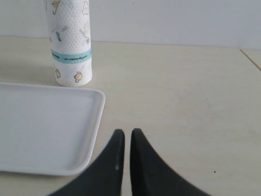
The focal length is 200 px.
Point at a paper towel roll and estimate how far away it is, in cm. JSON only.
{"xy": [70, 44], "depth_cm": 39.3}
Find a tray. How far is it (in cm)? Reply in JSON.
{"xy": [41, 127], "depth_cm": 34.7}
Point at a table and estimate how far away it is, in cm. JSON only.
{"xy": [183, 89], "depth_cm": 46.0}
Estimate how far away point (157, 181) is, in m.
0.067
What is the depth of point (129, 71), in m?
0.517
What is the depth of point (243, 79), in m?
0.507
